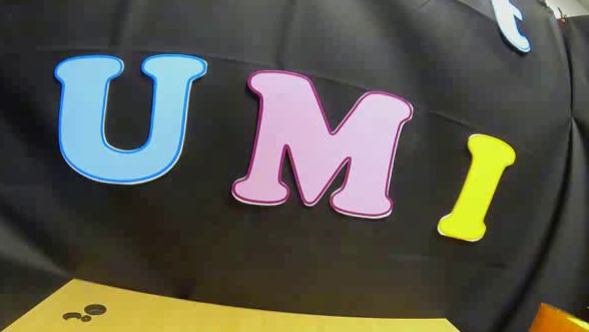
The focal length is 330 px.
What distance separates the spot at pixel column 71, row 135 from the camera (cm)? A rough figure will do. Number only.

55

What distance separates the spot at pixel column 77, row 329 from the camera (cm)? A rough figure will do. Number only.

42

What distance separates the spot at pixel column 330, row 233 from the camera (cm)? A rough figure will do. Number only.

66

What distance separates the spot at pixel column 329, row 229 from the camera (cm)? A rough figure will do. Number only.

66

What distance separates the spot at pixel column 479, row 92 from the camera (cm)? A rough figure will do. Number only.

64

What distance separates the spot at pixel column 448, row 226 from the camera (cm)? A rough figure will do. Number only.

68

